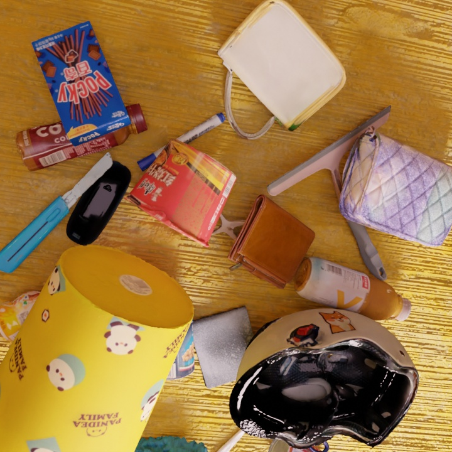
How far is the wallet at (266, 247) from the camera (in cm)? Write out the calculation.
Edges: (288, 212), (253, 274)
True span ≈ 10.7 cm
Apparent span = √((288 − 253)² + (274 − 212)²) = 71 px
Focal length ≈ 580 px
Depth = focal length × true span ÷ apparent span = 580 × 10.7 ÷ 71 = 87.4 cm
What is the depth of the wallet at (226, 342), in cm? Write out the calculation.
Edges: (214, 314), (233, 381)
True span ≈ 11.2 cm
Apparent span = √((233 − 214)² + (381 − 314)²) = 70 px
Depth = focal length × true span ÷ apparent span = 580 × 11.2 ÷ 70 = 92.8 cm
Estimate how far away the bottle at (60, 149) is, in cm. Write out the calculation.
Edges: (20, 152), (144, 117)
True span ≈ 17.9 cm
Apparent span = √((144 − 20)² + (152 − 117)²) = 129 px
Depth = focal length × true span ÷ apparent span = 580 × 17.9 ÷ 129 = 80.5 cm
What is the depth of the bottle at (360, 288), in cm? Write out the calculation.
Edges: (296, 272), (411, 310)
True span ≈ 19.1 cm
Apparent span = √((411 − 296)² + (310 − 272)²) = 121 px
Depth = focal length × true span ÷ apparent span = 580 × 19.1 ÷ 121 = 91.6 cm
